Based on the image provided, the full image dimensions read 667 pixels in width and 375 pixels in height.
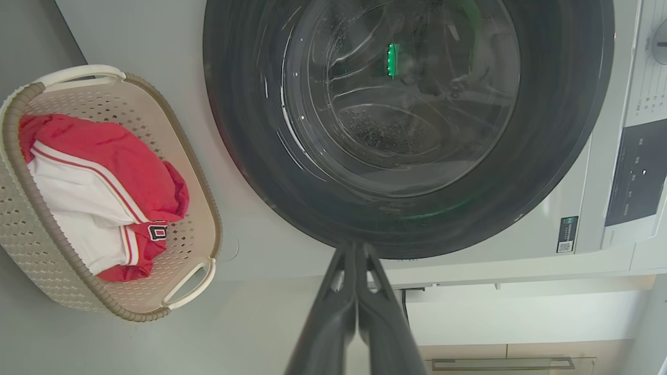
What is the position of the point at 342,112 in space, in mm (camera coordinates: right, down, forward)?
(16, -115, 493)

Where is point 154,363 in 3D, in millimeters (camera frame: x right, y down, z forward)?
(-337, 332, 567)

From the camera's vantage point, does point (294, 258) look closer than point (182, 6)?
No

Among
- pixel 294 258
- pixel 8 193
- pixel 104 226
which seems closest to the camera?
pixel 8 193

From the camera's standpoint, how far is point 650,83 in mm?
375

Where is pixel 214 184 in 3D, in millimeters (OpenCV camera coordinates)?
(-201, -4, 548)

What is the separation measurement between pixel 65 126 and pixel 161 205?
0.138 meters

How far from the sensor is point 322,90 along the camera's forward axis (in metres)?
0.478

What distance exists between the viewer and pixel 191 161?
49.0 centimetres

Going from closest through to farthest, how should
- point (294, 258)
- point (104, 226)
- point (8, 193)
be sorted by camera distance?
point (8, 193) < point (104, 226) < point (294, 258)

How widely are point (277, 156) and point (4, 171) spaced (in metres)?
0.281

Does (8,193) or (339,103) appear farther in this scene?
(339,103)

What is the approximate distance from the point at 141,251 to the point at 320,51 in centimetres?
38.2

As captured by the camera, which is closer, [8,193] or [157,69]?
[8,193]

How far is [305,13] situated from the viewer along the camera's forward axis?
425 mm

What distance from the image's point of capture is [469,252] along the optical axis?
513 millimetres

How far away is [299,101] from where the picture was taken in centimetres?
46.9

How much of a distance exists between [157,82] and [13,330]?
368 mm

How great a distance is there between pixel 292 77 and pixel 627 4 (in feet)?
1.359

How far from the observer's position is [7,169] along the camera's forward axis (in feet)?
0.960

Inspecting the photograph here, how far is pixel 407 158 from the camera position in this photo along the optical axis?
1.618 feet

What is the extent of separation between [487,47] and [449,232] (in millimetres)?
261

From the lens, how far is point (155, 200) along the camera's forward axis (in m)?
0.428
